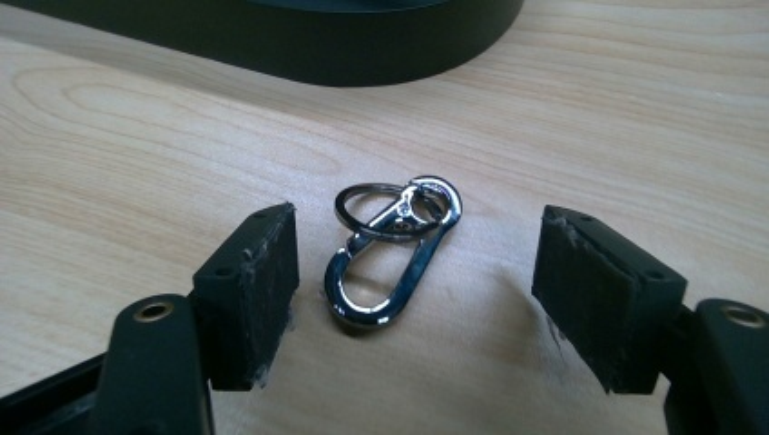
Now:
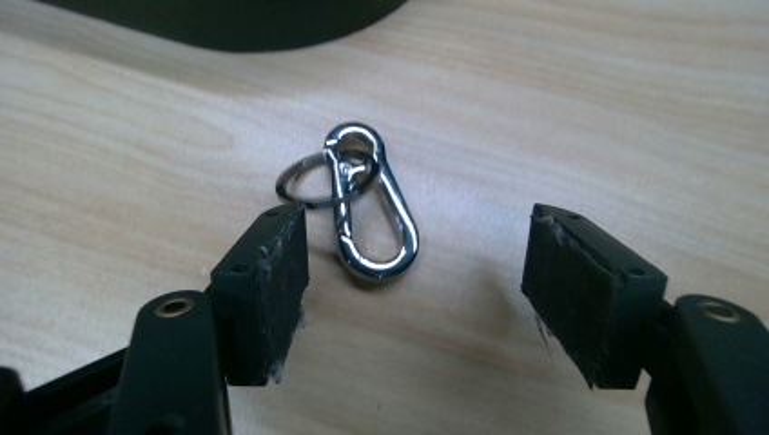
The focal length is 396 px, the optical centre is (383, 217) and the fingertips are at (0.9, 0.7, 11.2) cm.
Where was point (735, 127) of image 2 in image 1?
out of view
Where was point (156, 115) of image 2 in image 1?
[266, 142]
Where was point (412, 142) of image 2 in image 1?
[510, 167]
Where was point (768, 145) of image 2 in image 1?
out of view
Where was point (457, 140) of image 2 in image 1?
[561, 168]
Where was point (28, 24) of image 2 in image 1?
[144, 63]
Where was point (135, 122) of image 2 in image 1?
[244, 149]
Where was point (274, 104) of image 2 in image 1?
[380, 133]
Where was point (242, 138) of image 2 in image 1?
[349, 164]
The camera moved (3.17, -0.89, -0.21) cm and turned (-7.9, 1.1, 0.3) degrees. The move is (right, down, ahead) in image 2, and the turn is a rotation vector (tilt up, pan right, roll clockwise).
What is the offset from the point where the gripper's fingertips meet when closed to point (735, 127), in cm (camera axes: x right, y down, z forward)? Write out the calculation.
Same point in image 1: out of view, so can't triangulate
Depth ≈ 13.4 cm
Right of the camera = (x - centre x) · depth / focal length = (735 - 383) · 13.4 / 396 = 11.9 cm
Down from the camera = (y - centre y) · depth / focal length = (127 - 217) · 13.4 / 396 = -3.0 cm
Offset = (right, down, depth) - fingertips = (11.9, -3.0, 13.4) - (0.9, 0.7, 11.2) = (11.0, -3.7, 2.2) cm
Between the fingers? no
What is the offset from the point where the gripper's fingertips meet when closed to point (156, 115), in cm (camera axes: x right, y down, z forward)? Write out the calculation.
Same point in image 1: (266, 142)
Lens distortion: small
With the camera's turn undone = (266, 142) rotated by (7.9, -1.1, -0.3) degrees = (253, 84)
Parallax in x = 253 - 156 = 97 px
Pixels from centre = 253 - 383 = -130 px
Depth = (focal length · move right - pixels from centre · move ahead) / parallax = (396 · 3.17 - (-130) · (-0.21)) / 97 = (1255.32 - 27.3) / 97 = 1228.02 / 97 = 12.7 cm
Right of the camera = (x - centre x) · depth / focal length = (156 - 383) · 12.7 / 396 = -7.3 cm
Down from the camera = (y - centre y) · depth / focal length = (115 - 217) · 12.7 / 396 = -3.3 cm
Offset = (right, down, depth) - fingertips = (-7.3, -3.3, 12.7) - (0.9, 0.7, 11.2) = (-8.2, -4.0, 1.5) cm
Between the fingers? no
